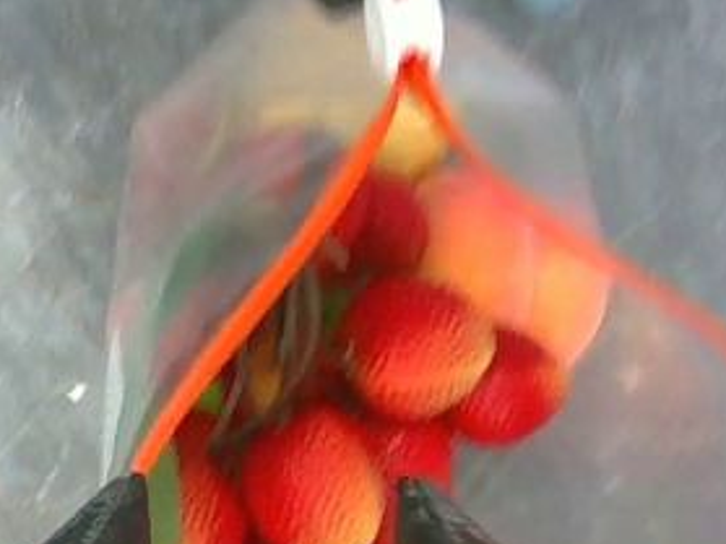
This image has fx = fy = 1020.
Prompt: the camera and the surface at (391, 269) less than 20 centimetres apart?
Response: Nope.

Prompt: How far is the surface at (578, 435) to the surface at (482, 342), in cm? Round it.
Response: 18

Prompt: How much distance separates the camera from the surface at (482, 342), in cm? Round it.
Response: 27

